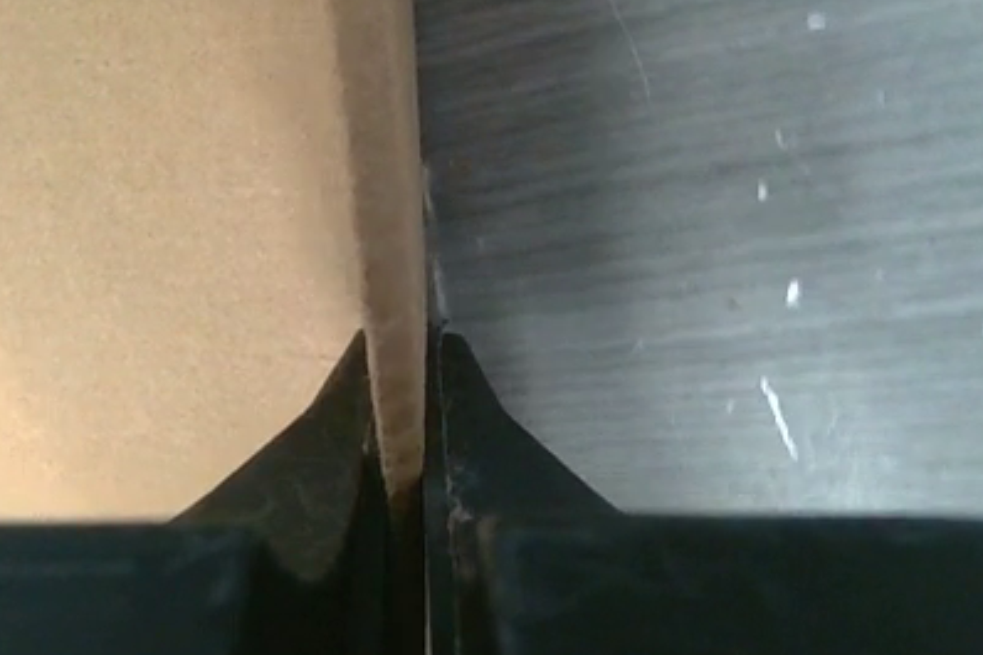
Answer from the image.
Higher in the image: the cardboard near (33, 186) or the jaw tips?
The cardboard near (33, 186)
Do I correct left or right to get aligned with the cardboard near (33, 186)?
Left
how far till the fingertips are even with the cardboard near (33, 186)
Roughly 0.022 metres
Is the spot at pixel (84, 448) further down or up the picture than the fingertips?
Down
